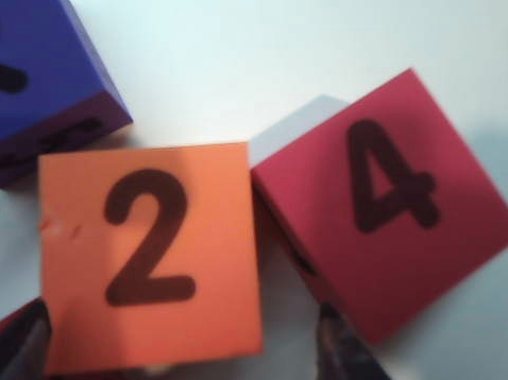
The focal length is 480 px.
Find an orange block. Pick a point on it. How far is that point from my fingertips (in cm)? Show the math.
Where the fingertips would meet: at (181, 320), depth ≈ 9.5 cm
Orange block: at (150, 274), depth ≈ 11.4 cm
Ahead = object depth - fingertip depth = 11.4 - 9.5 = 1.9 cm
Right of the fingertips ≈ -0.9 cm
Down from the fingertips ≈ -0.3 cm
Distance = √(ahead² + right² + down²) = √(1.9² + (-0.9)² + (-0.3)²) = 2.1 cm
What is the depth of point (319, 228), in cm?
11.8
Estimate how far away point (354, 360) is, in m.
0.081
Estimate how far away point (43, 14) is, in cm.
12.3
